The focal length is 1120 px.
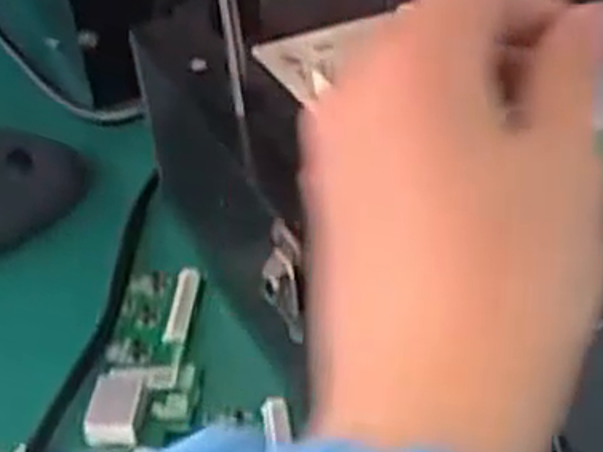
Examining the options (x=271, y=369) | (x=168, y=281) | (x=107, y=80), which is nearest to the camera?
(x=271, y=369)

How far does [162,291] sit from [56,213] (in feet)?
0.310

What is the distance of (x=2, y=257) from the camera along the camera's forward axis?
0.501 metres

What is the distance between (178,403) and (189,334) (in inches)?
1.45

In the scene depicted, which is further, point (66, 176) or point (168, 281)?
point (66, 176)

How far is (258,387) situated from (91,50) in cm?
25.7

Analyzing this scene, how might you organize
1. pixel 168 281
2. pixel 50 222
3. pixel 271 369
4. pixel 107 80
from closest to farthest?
pixel 271 369, pixel 168 281, pixel 50 222, pixel 107 80

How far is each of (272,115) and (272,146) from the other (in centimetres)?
1.6

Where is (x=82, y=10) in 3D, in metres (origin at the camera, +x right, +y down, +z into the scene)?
(-0.113, -0.111, 0.588)

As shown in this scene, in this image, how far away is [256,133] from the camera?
15.37 inches

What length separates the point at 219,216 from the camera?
460 millimetres

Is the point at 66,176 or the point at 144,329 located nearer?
the point at 144,329

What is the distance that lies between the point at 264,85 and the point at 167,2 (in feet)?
0.646

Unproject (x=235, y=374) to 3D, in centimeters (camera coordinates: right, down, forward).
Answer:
(-2.4, 5.5, 41.4)

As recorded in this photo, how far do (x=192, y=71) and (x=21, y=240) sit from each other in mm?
124

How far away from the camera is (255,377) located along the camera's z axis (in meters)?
0.411

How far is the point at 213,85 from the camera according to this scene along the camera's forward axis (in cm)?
44.5

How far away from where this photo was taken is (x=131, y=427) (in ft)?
1.265

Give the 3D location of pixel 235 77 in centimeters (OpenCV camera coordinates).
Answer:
(-2.3, -5.3, 40.2)

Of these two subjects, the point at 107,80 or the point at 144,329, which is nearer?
the point at 144,329

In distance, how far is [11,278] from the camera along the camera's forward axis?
492mm

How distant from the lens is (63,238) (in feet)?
1.694

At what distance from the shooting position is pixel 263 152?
382 mm
